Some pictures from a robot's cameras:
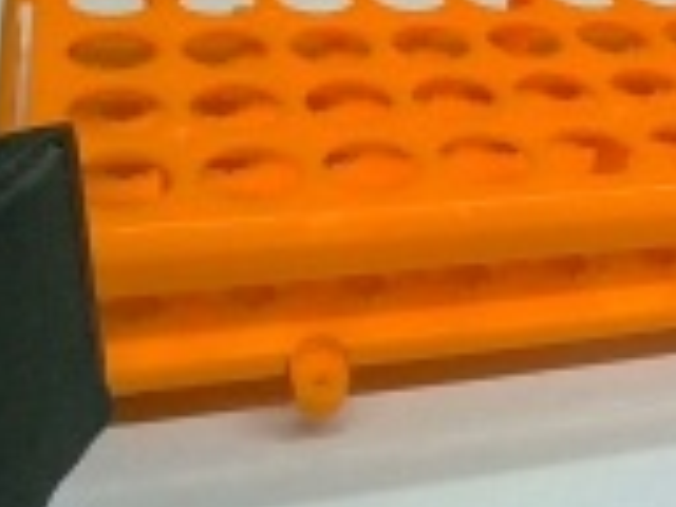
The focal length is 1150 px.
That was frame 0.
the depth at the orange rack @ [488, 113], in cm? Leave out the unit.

23.8

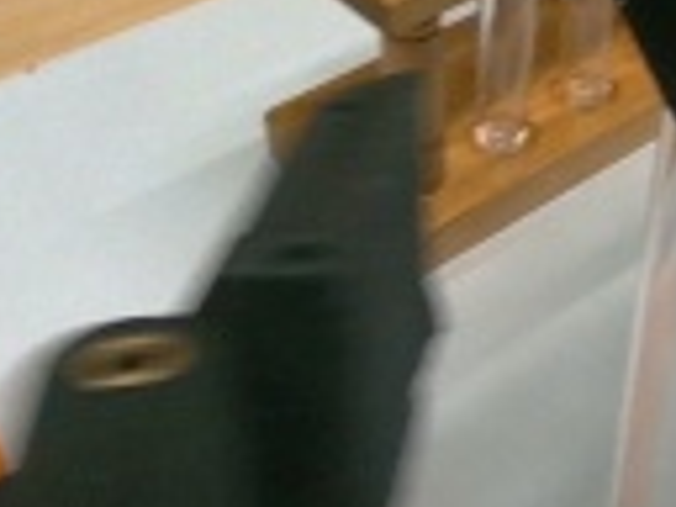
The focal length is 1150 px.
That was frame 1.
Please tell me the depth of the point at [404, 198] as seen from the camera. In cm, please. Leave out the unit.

9.8

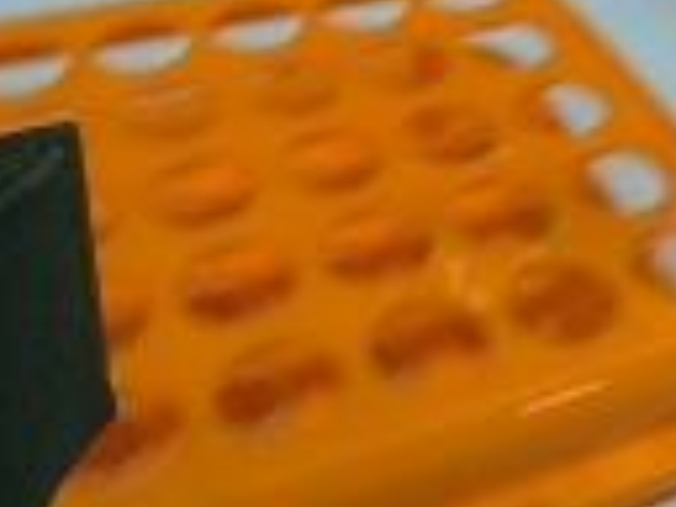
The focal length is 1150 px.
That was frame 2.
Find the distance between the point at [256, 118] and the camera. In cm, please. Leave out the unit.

21.2

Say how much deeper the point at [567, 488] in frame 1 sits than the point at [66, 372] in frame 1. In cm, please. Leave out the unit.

17.1

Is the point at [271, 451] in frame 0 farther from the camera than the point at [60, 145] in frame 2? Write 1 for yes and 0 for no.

1

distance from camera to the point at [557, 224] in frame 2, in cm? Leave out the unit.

19.1

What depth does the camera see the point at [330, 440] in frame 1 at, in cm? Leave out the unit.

8.7

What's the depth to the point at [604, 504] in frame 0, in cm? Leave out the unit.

22.3

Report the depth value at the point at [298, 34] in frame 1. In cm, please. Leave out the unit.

37.6

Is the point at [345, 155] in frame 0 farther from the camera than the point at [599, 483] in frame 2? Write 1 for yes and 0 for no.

1

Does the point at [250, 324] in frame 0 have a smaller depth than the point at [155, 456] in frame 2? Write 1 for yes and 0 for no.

0

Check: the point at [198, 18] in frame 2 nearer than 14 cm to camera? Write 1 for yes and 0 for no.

0

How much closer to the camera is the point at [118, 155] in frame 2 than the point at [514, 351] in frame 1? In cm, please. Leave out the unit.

7.1

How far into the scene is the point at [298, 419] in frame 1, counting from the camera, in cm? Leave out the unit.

8.6

